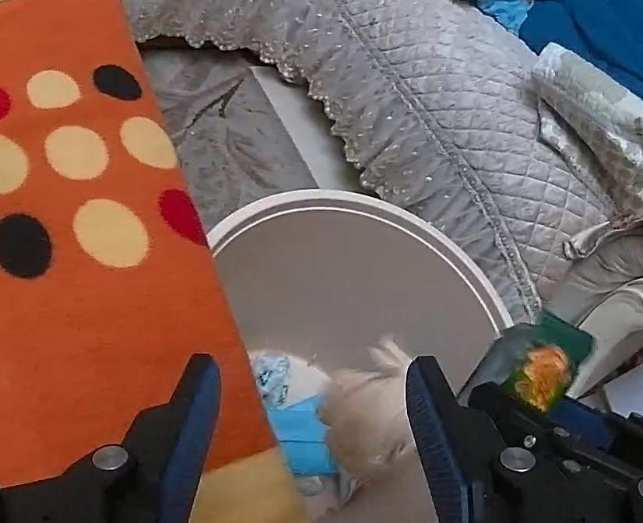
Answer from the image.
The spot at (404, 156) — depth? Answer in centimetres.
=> It's about 81.5 centimetres away.
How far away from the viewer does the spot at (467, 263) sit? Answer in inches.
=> It's roughly 15.1 inches from the lens.
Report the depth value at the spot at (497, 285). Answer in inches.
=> About 26.3 inches from the camera.
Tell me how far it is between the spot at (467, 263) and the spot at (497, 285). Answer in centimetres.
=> About 31.9 centimetres apart.
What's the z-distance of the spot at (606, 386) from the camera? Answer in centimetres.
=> The depth is 74.4 centimetres.
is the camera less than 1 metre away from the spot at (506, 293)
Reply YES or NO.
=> YES.
